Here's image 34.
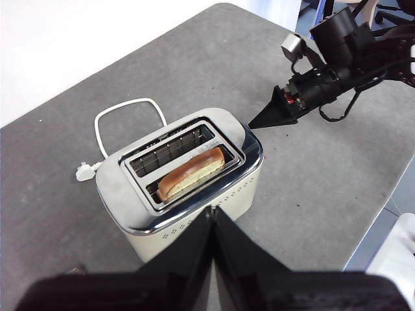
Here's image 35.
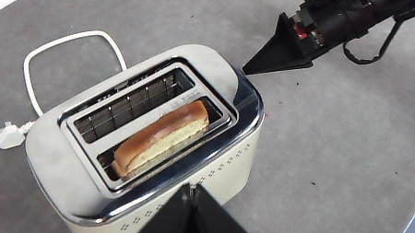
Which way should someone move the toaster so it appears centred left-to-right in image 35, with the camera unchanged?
right
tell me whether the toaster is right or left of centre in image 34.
left
